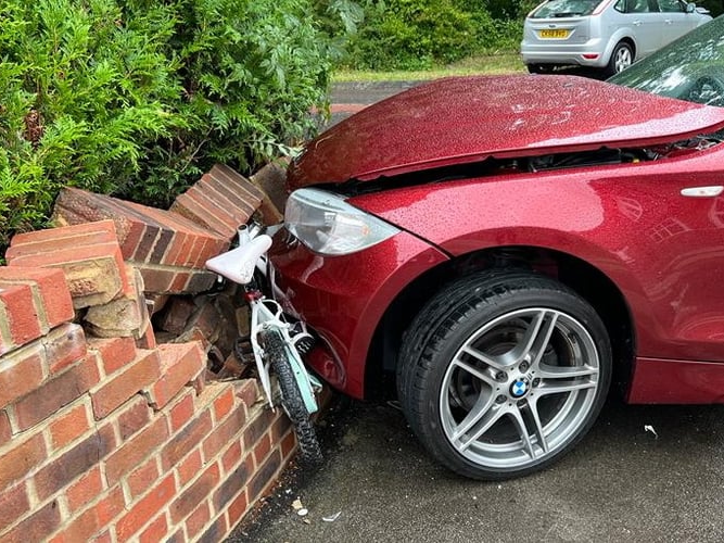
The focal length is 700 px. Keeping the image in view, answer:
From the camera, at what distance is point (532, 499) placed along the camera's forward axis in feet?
7.86

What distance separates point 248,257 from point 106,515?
0.93 m

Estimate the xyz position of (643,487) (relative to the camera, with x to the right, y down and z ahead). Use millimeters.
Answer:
(965, 740, 2415)

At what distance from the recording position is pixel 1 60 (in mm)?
2142

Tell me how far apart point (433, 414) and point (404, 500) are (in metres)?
0.36

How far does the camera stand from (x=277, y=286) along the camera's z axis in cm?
263

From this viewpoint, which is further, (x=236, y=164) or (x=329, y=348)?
(x=236, y=164)

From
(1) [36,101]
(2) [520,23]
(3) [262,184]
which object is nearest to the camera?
(1) [36,101]

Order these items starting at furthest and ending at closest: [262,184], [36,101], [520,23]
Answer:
[520,23] → [262,184] → [36,101]

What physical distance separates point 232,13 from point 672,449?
242cm

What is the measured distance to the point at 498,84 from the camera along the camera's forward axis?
2.96 m

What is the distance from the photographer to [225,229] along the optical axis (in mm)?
2839

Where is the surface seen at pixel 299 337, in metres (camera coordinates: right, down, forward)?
(-0.22, 0.23, 2.45)

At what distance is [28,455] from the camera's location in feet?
5.37

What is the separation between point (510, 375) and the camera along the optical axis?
2.38 meters

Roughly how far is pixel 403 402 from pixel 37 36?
169 centimetres

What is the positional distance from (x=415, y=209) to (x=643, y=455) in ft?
4.20

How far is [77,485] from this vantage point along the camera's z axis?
1.77 metres

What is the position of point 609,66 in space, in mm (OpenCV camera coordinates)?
(4130, -3415, 11741)

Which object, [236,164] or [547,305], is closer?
[547,305]

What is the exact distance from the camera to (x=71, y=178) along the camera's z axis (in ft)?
7.58

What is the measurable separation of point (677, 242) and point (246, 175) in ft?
6.75
